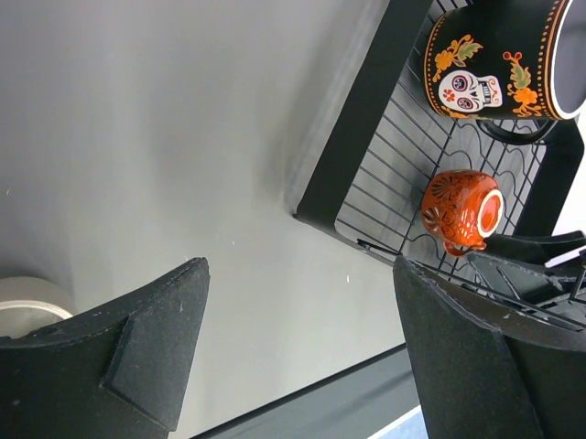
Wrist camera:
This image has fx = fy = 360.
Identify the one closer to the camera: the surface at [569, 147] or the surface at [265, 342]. the surface at [265, 342]
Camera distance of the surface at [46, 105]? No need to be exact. around 20 centimetres
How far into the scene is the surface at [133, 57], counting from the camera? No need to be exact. around 22 centimetres
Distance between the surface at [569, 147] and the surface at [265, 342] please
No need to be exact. around 52 centimetres
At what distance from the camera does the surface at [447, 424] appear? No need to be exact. around 10 centimetres
